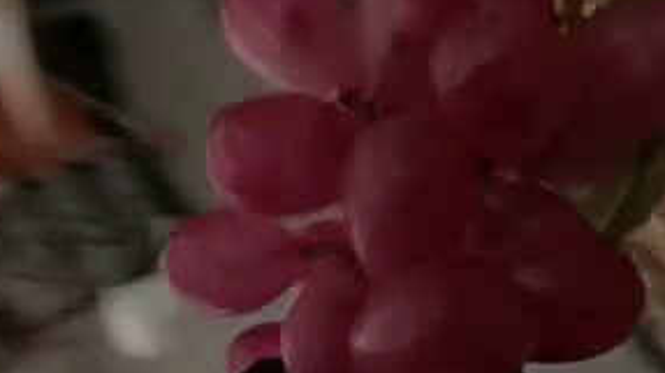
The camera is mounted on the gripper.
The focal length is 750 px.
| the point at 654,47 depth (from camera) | 10.2 cm |
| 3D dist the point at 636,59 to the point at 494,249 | 3.2 cm |
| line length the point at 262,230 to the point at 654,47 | 5.9 cm |
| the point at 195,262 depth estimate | 11.4 cm |
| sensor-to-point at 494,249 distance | 9.8 cm |
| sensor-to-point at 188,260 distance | 11.4 cm |
